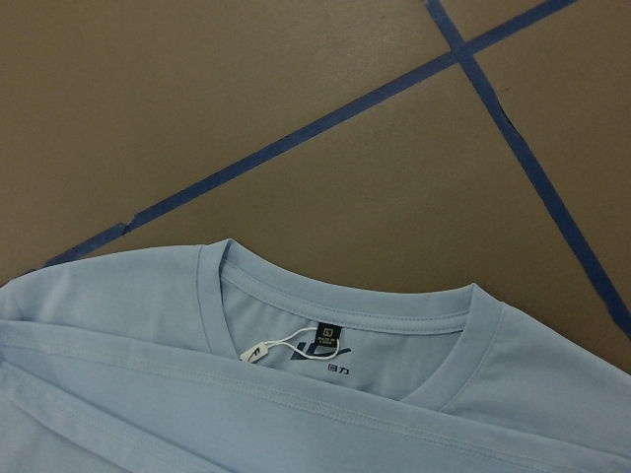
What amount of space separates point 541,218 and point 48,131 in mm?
367

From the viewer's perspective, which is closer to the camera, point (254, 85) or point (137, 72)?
point (254, 85)

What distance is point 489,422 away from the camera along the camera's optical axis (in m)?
0.264

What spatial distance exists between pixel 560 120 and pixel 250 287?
0.225 meters

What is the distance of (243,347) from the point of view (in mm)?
300

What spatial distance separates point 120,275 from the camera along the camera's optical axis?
324 millimetres

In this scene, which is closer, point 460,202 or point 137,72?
point 460,202

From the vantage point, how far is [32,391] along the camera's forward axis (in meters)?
0.320

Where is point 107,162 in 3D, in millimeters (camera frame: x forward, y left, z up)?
(344, 158, 55)

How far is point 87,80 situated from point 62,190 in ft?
0.300

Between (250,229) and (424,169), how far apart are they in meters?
0.123

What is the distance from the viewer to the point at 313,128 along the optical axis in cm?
31.8

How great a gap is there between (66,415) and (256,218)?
0.188 metres

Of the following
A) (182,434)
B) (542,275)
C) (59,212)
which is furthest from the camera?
(59,212)

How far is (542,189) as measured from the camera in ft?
0.921

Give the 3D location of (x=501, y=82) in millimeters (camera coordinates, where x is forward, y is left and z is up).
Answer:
(298, -121, 100)

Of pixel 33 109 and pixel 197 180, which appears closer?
pixel 197 180

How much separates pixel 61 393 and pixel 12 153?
195 mm

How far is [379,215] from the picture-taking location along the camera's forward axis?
0.977ft

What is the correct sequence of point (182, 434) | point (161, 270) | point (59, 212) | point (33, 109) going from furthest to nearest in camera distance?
point (33, 109) > point (59, 212) > point (161, 270) > point (182, 434)

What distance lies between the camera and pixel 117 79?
357 millimetres

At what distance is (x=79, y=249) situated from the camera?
0.336m

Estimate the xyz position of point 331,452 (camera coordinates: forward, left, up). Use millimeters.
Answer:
(277, -9, -133)
